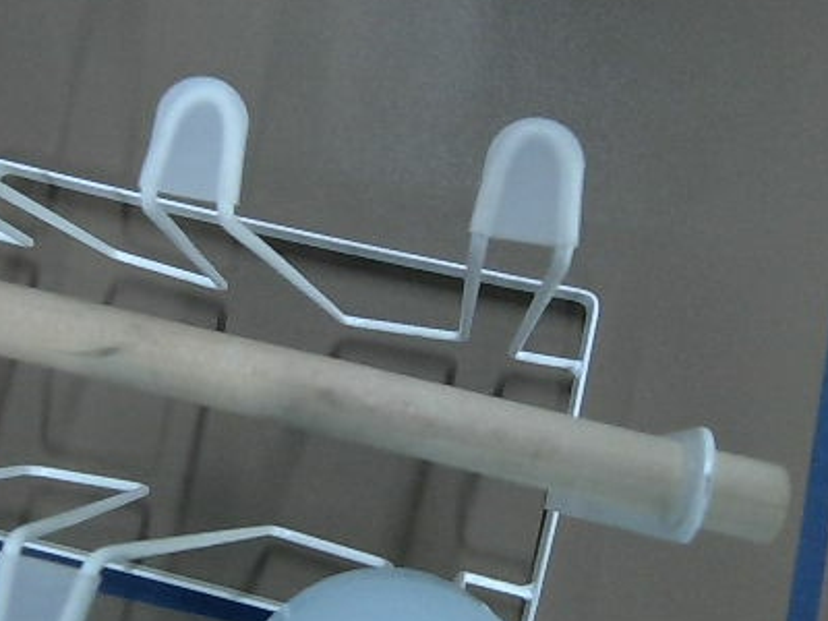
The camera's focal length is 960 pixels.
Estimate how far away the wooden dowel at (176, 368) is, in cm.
17.6
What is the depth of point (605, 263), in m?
0.343
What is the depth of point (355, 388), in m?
0.168
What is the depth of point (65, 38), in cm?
36.8
